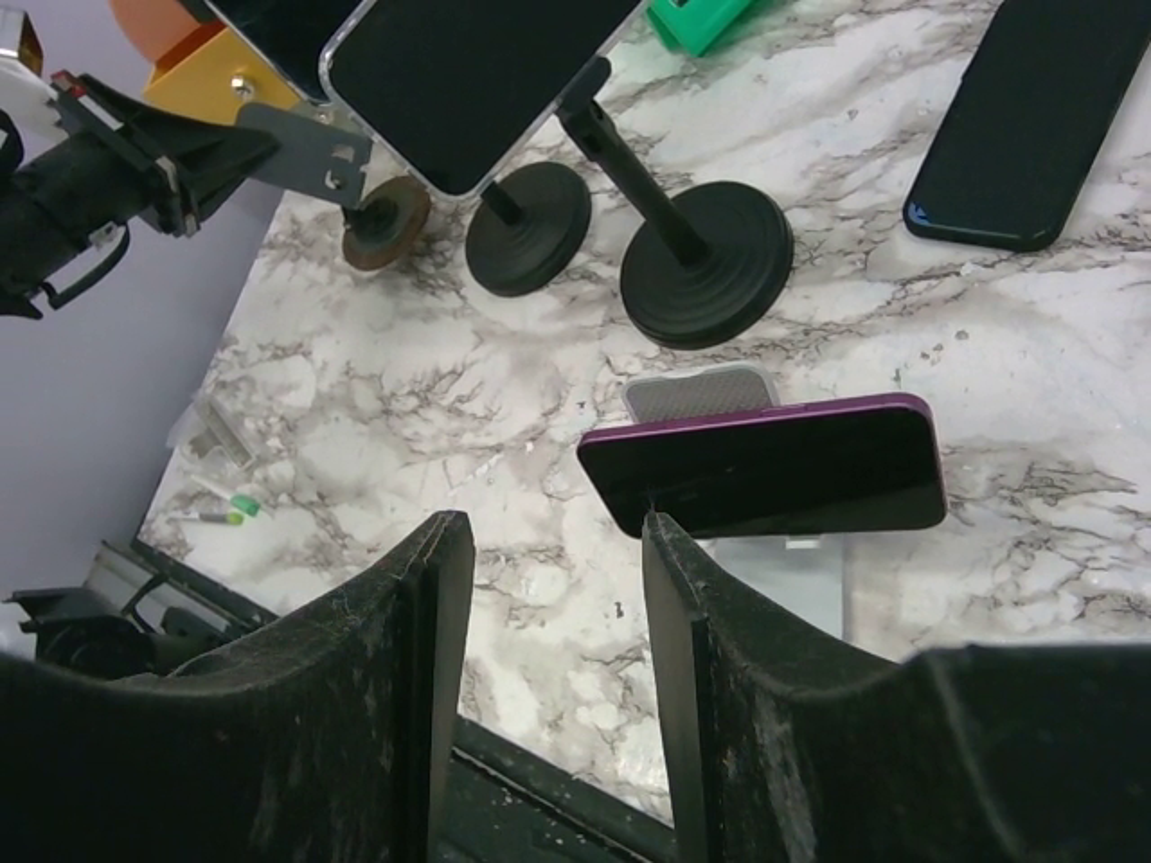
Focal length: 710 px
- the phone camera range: 28.8 cm.
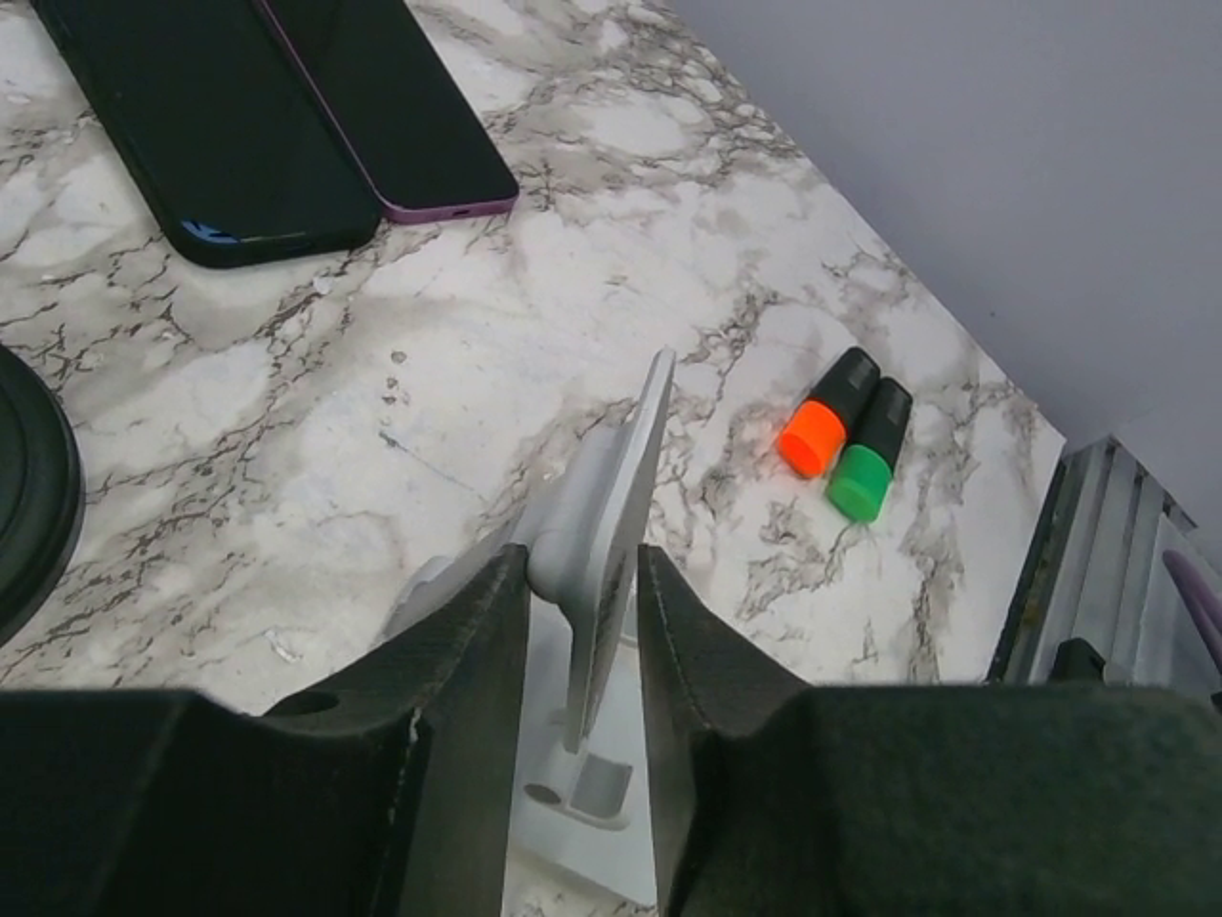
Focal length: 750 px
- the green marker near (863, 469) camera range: 35.6 cm.
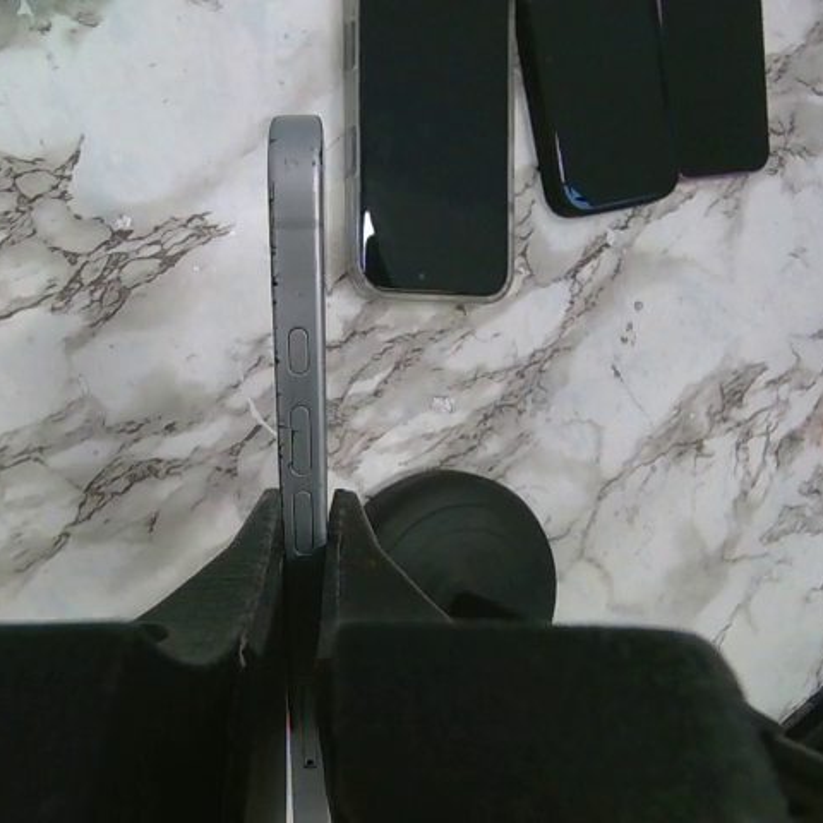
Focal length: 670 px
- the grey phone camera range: 10.0 cm.
